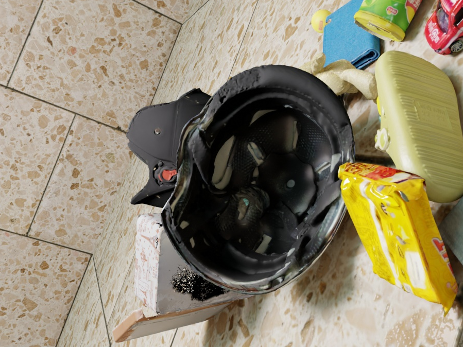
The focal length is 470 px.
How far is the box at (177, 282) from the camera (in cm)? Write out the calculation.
Edge pixels: (113, 337), (248, 295)
Physical span ≈ 21.9 cm
Span in pixels = √((248 − 113)² + (337 − 295)²) = 141 px
Distance from the camera = focal length × physical span ÷ span in pixels = 470 × 21.9 ÷ 141 = 73.0 cm
